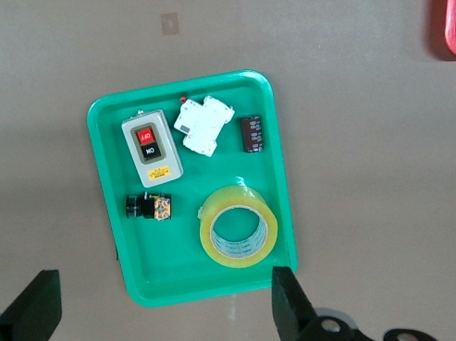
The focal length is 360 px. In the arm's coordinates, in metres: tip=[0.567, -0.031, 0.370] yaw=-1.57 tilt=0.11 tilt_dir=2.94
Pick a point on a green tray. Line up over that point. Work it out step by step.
Green tray: pixel (169, 264)
Where the gripper would land: (188, 137)
Offset right in the picture ~ -0.034 m
Offset up in the picture ~ -0.213 m
Picture right, in the arm's axes = (cos(yaw), sin(yaw)) = (cos(-1.57), sin(-1.57)) = (0.001, -1.000)
Picture up, in the arm's axes = (-sin(yaw), cos(yaw)) = (1.000, 0.001)
Move = offset right * picture right + offset up * picture up = -0.034 * (0.001, -1.000) + (-0.213) * (1.000, 0.001) = (-0.213, 0.034) m
Target = tip + move = (0.567, -0.031) + (-0.213, 0.034) = (0.354, 0.003) m
Distance to move = sqrt((-0.213)**2 + 0.034**2) = 0.216 m
Lined up to begin with (within 0.02 m)? 0.216 >= 0.02, so no
